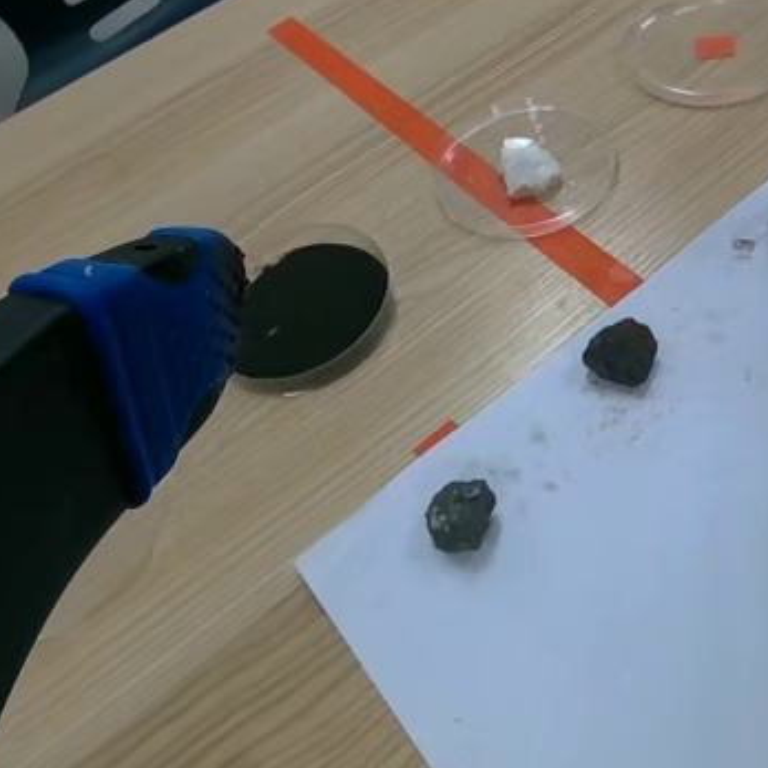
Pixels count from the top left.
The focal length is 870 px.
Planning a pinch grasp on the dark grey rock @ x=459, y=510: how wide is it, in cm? 2.3cm
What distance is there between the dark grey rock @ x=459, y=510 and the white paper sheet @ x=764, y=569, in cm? 10.5cm
